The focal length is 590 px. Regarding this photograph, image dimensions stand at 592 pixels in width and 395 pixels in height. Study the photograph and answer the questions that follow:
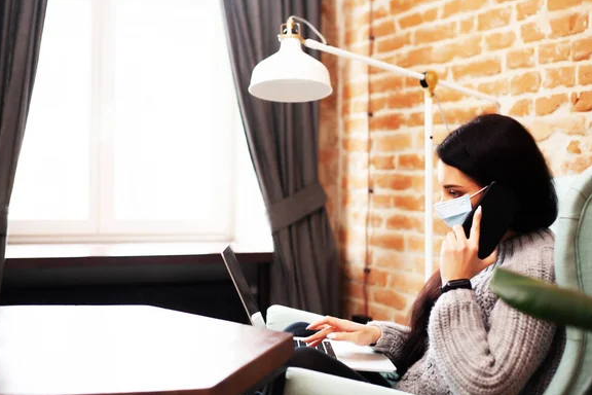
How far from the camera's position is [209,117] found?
115 inches

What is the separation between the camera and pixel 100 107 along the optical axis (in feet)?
8.89

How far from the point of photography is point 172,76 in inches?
113

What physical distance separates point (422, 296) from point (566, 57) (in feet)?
3.19

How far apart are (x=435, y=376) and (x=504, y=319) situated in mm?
276

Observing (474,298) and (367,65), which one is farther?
(367,65)

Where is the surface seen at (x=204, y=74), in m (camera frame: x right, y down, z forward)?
(-0.45, -0.61, 2.92)

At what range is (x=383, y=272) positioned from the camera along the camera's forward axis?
2.67 metres

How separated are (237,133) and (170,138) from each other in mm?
330

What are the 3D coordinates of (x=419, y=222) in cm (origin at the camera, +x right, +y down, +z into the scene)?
(52, 11, 248)

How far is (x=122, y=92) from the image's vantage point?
2.78m

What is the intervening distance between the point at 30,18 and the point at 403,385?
1962 mm

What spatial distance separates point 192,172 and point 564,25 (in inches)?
69.1

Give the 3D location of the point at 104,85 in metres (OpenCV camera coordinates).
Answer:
(-0.88, -0.51, 2.72)

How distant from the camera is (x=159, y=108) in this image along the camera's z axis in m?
2.86

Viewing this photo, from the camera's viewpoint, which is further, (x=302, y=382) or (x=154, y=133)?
(x=154, y=133)

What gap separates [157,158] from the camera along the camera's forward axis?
2839 millimetres

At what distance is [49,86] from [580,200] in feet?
7.82

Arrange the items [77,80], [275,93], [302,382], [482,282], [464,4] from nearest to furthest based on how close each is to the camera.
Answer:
[302,382] → [482,282] → [275,93] → [464,4] → [77,80]

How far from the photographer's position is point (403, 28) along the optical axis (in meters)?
2.58

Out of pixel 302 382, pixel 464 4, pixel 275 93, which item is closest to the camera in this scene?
pixel 302 382

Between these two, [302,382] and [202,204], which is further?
[202,204]

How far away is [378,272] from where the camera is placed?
270cm
